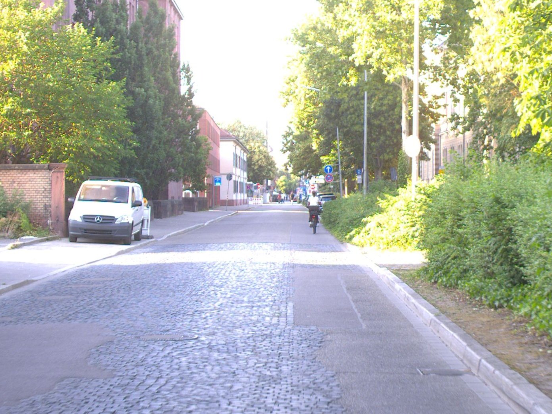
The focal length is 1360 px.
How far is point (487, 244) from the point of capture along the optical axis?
64.2ft

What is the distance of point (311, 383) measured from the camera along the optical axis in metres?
12.0

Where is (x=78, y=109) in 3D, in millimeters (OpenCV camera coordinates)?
(-6312, -3092, 43811)

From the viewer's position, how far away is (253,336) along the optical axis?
1608 cm

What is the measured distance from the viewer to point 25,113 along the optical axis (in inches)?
1666

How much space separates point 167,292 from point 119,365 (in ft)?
31.3

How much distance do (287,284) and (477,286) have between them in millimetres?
5320

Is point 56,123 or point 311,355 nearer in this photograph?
point 311,355

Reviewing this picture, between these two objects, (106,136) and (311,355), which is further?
(106,136)

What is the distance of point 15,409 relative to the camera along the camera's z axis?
34.2 ft

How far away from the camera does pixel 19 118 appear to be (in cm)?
4232

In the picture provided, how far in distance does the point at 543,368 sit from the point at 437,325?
4.91m

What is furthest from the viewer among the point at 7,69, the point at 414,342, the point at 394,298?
the point at 7,69

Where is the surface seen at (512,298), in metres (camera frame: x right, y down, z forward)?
(3.04, 1.17, 17.46)

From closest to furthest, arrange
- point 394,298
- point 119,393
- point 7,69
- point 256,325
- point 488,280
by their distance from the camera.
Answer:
1. point 119,393
2. point 256,325
3. point 488,280
4. point 394,298
5. point 7,69

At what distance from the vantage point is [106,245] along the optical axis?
41.3 metres

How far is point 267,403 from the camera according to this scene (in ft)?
35.5

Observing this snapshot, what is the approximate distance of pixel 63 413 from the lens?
10.2m

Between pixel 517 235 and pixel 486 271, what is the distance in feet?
5.15

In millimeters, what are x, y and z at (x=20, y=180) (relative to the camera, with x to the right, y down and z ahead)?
(-8083, -851, 43409)

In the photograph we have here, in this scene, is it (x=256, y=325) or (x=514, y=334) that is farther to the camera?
(x=256, y=325)

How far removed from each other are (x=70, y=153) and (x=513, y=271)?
27319 millimetres

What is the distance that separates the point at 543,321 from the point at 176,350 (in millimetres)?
4005
